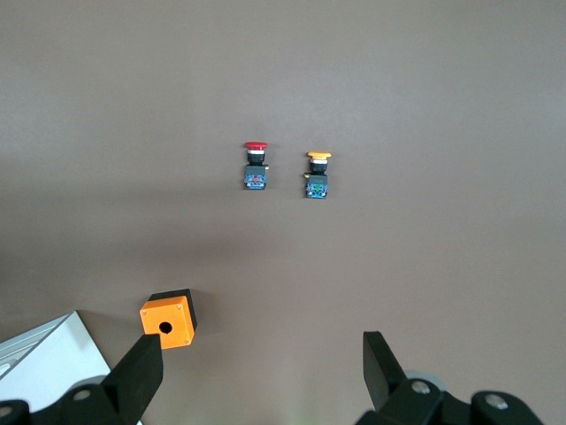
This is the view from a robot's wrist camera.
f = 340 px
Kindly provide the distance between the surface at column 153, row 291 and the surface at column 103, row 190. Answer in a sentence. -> They're about 0.199 m apart.
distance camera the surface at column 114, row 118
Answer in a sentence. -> The surface at column 114, row 118 sits about 0.561 m away.
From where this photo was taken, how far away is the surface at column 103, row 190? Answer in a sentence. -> I'd say 0.583 m.
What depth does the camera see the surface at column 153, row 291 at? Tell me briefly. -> Somewhere near 0.624 m.
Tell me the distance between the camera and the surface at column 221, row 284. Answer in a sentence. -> I'd say 0.629 m.
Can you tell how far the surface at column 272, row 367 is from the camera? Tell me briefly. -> Approximately 0.670 m.
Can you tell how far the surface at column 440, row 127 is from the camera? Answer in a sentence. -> It's roughly 0.595 m from the lens.
